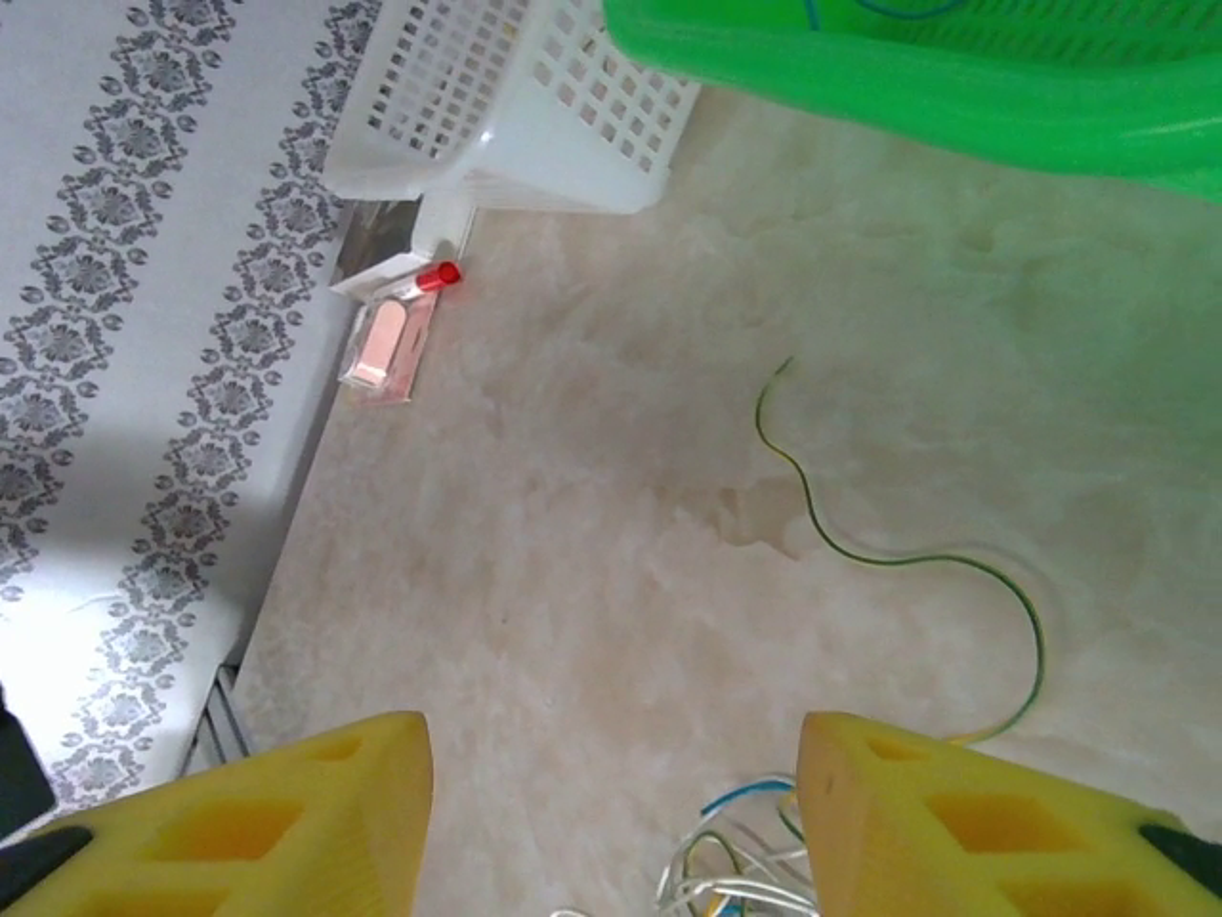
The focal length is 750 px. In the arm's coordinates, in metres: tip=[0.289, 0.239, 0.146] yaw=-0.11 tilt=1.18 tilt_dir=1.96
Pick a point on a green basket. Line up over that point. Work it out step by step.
Green basket: at (1083, 86)
Going straight down, the gripper lands at: (1056, 796)
Offset right in the image ≈ 0.068 m
Offset up in the image ≈ 0.089 m
Image right, in the arm's axes = (cos(yaw), sin(yaw)) = (cos(-0.11), sin(-0.11)) = (0.994, -0.110)
Image up, in the arm's axes = (-sin(yaw), cos(yaw)) = (0.110, 0.994)
Move = offset right × image right + offset up × image up = 0.068 × (0.994, -0.110) + 0.089 × (0.110, 0.994) = (0.077, 0.081) m
New position = tip + move = (0.289, 0.239) + (0.077, 0.081) = (0.366, 0.320) m
Length of the move = √(0.077² + 0.081²) = 0.112 m
Lined up to begin with (within 0.02 m)? 0.112 ≥ 0.02, so no
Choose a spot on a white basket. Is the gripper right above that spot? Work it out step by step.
White basket: at (506, 100)
Going straight down, the gripper lands at: (1056, 796)
Offset right in the image ≈ -0.082 m
Offset up in the image ≈ 0.231 m
Image right, in the arm's axes = (cos(yaw), sin(yaw)) = (cos(-0.11), sin(-0.11)) = (0.994, -0.110)
Image up, in the arm's axes = (-sin(yaw), cos(yaw)) = (0.110, 0.994)
Move = offset right × image right + offset up × image up = -0.082 × (0.994, -0.110) + 0.231 × (0.110, 0.994) = (-0.056, 0.239) m
New position = tip + move = (0.289, 0.239) + (-0.056, 0.239) = (0.233, 0.478) m
Length of the move = √((-0.056)² + 0.239²) = 0.245 m
Lined up (within 0.02 m)? 0.245 ≥ 0.02, so no
